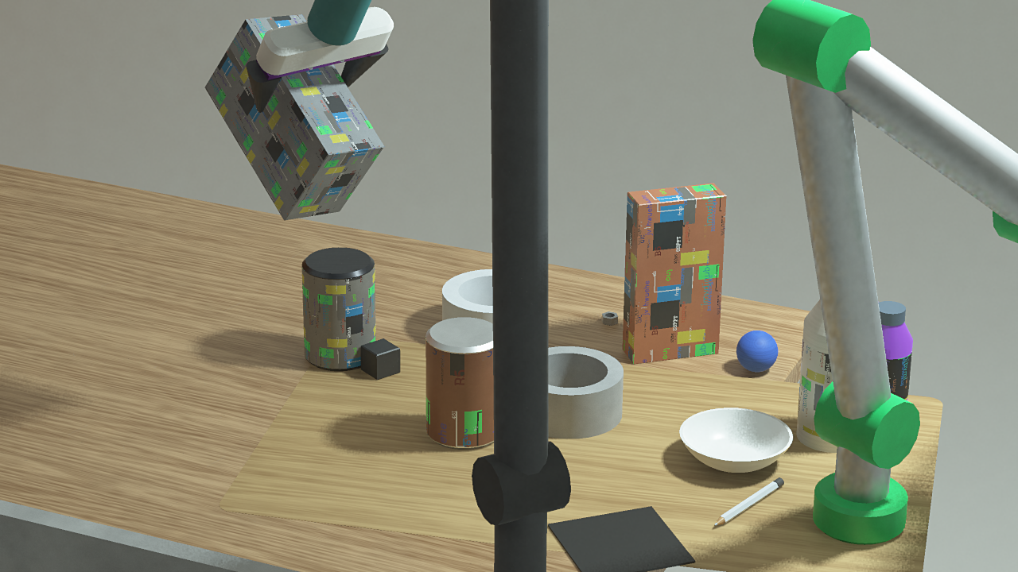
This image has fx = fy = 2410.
what depth is the bowl at (736, 438) at
I need it in m. Answer: around 2.33 m
Straight-line distance, the cube at (380, 359) to the bowl at (736, 438), in m? Answer: around 0.37 m
From the camera, how far is the nut at (609, 318), in m? Answer: around 2.57 m
depth of the tile at (621, 542)
I need it in m. Answer: around 2.16 m
Distance of the cube at (380, 359) from the lens, in m? Answer: around 2.45 m
Estimate the distance between the camera and the point at (913, 160). I need it in m. Answer: around 4.73 m
In terms of depth, which comes first from the camera: the point at (392, 79) or the point at (347, 376)? Answer: the point at (347, 376)
